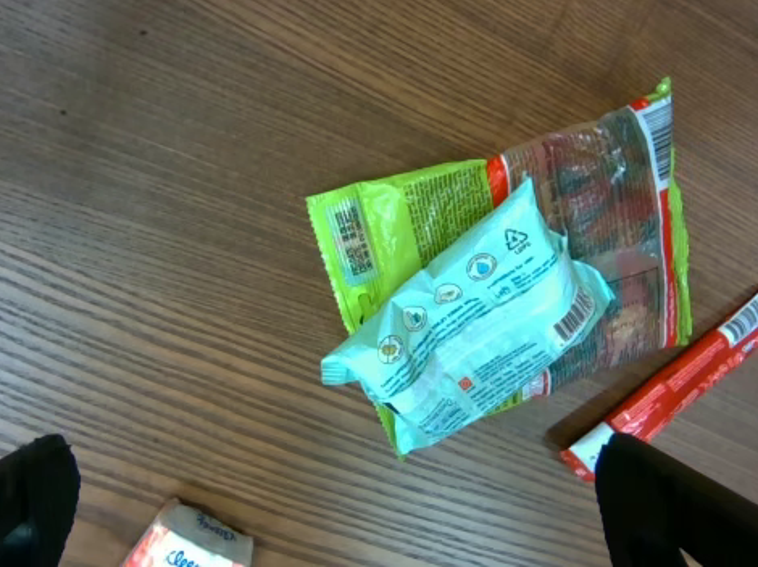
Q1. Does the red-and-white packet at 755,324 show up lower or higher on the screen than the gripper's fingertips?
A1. higher

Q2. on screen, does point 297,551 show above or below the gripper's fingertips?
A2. below

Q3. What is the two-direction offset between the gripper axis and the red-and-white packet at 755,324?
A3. 23.6 centimeters to the right and 8.1 centimeters down

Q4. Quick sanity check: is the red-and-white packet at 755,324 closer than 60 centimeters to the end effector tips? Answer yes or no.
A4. yes

